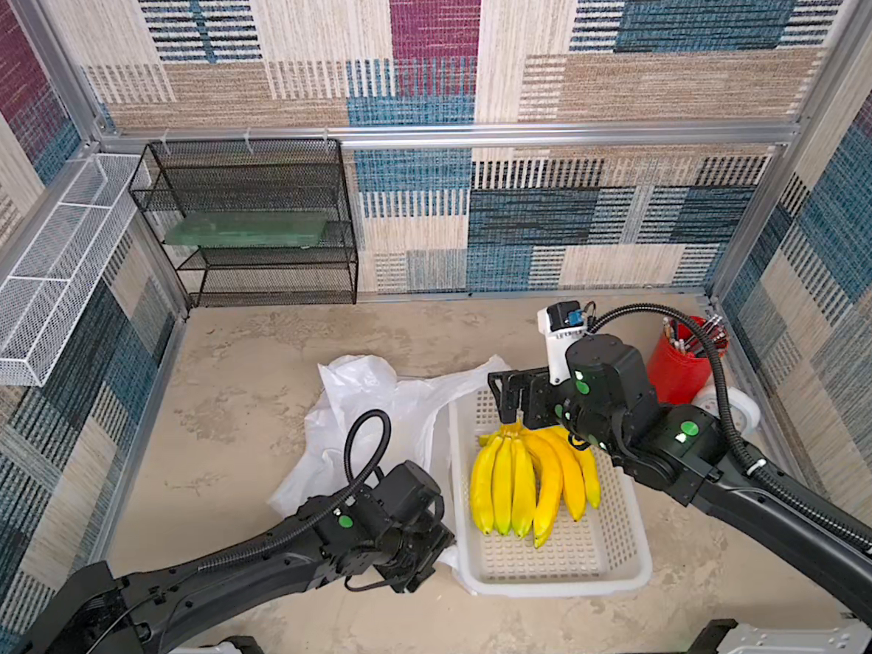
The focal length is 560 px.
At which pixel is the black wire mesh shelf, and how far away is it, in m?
(243, 230), 0.958 m
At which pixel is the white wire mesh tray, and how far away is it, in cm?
(64, 281), 72.2 cm
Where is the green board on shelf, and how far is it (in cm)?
(195, 230), 100.9 cm
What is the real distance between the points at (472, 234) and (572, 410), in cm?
62.8
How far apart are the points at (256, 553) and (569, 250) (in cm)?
91.3
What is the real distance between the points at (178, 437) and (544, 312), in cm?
73.0
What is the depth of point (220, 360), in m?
1.135
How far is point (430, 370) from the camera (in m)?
1.110
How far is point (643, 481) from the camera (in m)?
0.527
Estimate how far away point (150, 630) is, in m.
0.428
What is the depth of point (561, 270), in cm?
123.6
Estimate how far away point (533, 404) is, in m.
0.645
